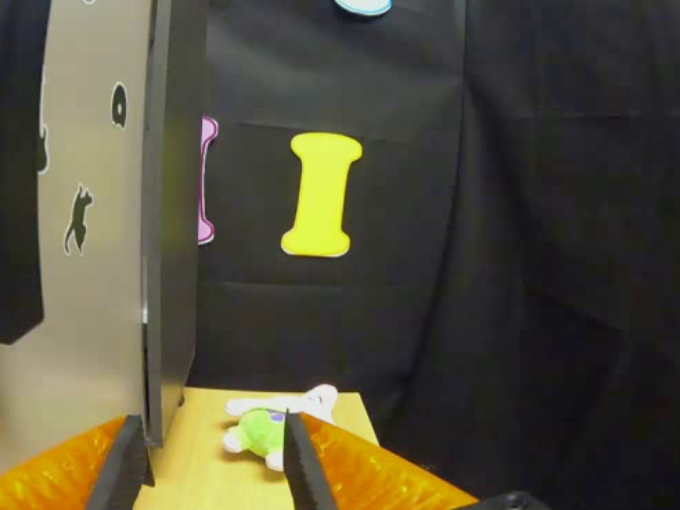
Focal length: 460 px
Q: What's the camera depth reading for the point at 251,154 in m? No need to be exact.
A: 0.93 metres
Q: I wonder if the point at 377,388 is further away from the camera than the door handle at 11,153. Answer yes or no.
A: yes
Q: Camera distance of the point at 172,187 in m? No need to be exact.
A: 0.47 metres
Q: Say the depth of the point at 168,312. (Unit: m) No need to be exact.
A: 0.49 metres
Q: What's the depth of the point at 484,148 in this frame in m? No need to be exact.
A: 1.00 metres
